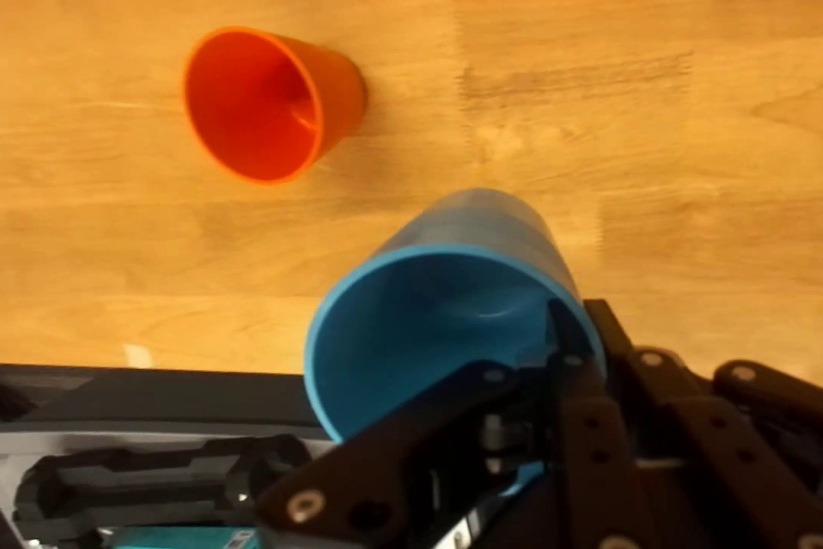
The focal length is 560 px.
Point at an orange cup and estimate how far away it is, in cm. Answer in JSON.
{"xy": [256, 107], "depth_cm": 34.2}
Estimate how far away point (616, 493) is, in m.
0.078
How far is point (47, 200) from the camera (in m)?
0.446
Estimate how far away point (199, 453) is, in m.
0.910
